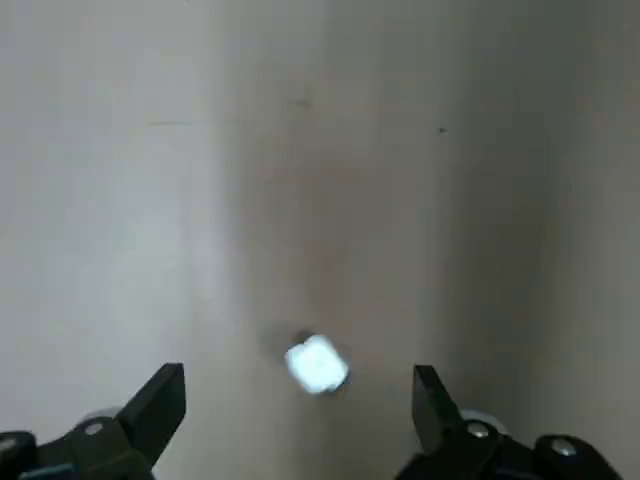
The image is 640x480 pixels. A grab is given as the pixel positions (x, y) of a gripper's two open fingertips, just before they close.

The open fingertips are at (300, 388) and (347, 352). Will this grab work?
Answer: Yes

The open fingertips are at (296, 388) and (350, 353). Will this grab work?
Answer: Yes

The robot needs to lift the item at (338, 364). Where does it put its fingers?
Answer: [[280, 395], [356, 332]]

